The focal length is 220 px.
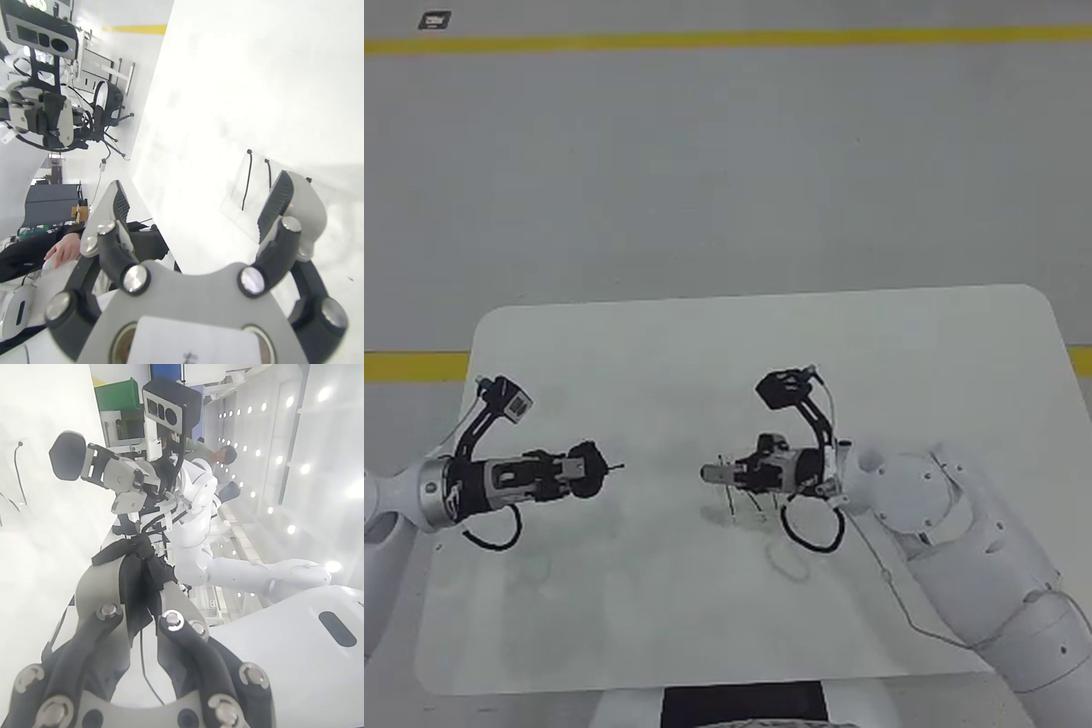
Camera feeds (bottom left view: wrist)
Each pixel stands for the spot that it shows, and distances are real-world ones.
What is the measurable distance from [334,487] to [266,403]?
9.355ft

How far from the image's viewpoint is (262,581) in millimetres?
596

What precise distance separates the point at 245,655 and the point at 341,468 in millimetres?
5358

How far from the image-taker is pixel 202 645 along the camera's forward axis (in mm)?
79

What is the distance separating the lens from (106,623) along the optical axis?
8.2cm

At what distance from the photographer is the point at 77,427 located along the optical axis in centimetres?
53.3

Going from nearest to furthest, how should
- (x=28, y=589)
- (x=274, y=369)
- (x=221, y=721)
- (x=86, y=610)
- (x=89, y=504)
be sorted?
(x=221, y=721) < (x=86, y=610) < (x=28, y=589) < (x=89, y=504) < (x=274, y=369)

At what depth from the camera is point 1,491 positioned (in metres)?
0.273

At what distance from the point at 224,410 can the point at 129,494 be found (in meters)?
7.424

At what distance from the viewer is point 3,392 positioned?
0.298m

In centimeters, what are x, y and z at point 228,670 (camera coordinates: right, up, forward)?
(1.4, -4.2, 7.4)

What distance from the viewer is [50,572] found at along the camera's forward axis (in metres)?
0.368

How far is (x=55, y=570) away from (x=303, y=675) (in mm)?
448

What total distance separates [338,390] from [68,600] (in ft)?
19.647

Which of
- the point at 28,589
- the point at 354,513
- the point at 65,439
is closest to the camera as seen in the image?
the point at 65,439

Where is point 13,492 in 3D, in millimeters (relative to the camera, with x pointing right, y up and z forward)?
(-249, 78, 296)

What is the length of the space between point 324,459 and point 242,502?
2.098m

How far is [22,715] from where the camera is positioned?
5.3 centimetres

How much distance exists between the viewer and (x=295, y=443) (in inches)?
219.04

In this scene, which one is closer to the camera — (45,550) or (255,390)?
(45,550)

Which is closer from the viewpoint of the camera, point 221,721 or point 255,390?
point 221,721

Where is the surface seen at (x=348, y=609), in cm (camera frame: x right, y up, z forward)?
(26.2, -10.7, 40.2)

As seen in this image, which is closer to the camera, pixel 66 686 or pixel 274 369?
pixel 66 686
